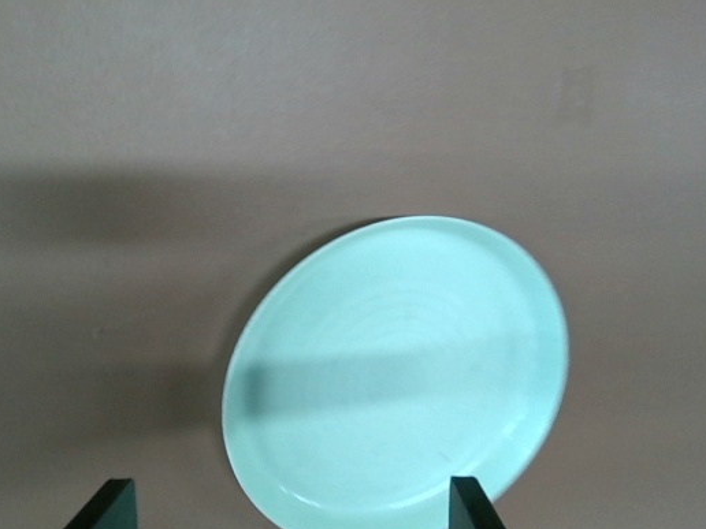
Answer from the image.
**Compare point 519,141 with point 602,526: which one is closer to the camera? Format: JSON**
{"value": "point 519,141"}

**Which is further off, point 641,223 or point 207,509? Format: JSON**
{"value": "point 641,223"}

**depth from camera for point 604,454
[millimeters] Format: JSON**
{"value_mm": 344}

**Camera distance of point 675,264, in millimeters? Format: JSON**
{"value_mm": 323}

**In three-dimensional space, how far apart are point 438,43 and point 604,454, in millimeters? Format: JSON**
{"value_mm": 274}

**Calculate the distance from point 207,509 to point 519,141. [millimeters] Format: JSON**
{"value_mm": 243}

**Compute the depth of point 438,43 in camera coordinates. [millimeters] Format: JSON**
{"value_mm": 243}

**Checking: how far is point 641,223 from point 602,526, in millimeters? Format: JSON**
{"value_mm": 210}

